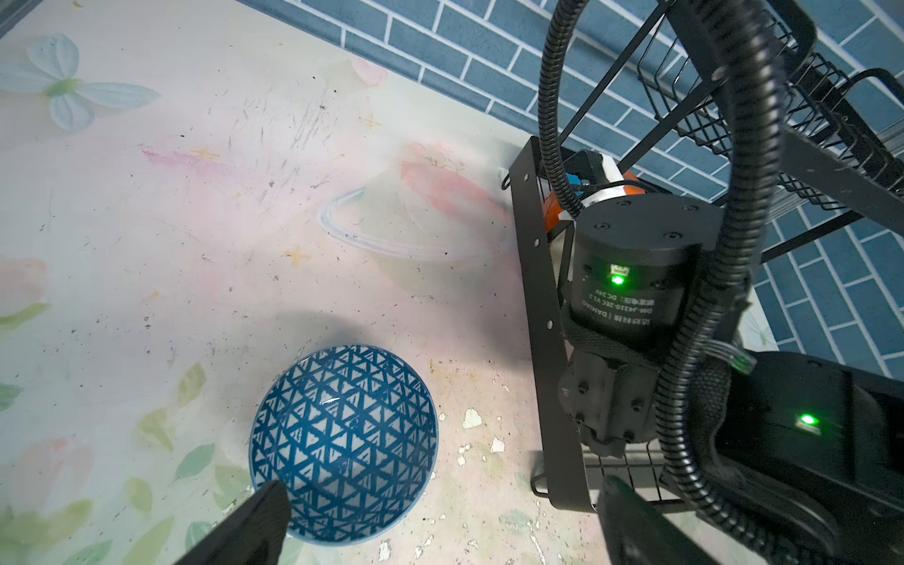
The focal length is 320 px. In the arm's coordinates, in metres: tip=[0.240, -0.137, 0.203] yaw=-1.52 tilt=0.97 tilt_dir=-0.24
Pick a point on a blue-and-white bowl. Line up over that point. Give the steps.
Blue-and-white bowl: pixel (343, 432)
Going straight down, the gripper lands at: (354, 472)
Error right in the picture ~ -0.010 m
Error up in the picture ~ 0.027 m
Picture right, in the arm's axes = (cos(yaw), sin(yaw)) = (cos(-1.52), sin(-1.52)) = (0.051, -0.999)
Picture up, in the arm's axes = (-sin(yaw), cos(yaw)) = (0.999, 0.051)
Move = error right * picture right + error up * picture up = -0.010 * (0.051, -0.999) + 0.027 * (0.999, 0.051) = (0.026, 0.011) m
New position = tip + move = (0.240, -0.137) + (0.026, 0.011) = (0.266, -0.126) m
Length of the move = sqrt(0.026**2 + 0.011**2) = 0.028 m
Lined up already (within 0.02 m)? 0.028 >= 0.02, so no
